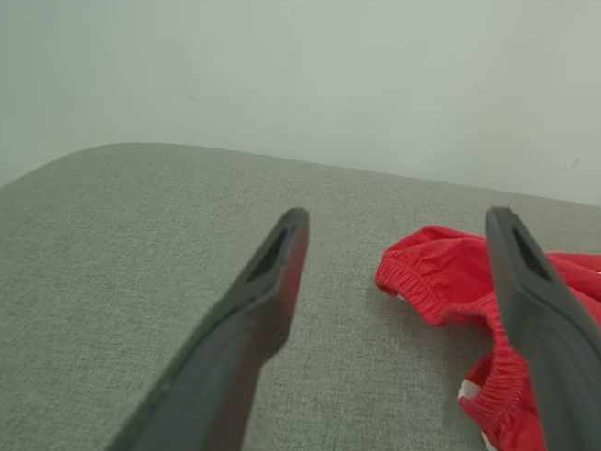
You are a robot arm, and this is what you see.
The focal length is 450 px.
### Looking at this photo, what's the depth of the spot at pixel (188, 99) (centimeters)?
62.4 centimeters

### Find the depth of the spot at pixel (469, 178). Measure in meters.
0.601 meters

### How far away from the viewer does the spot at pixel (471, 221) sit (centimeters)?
36.4 centimeters

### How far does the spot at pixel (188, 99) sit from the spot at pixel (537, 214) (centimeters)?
46.5 centimeters

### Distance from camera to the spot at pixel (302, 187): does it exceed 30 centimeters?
yep

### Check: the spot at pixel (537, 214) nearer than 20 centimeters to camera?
nope

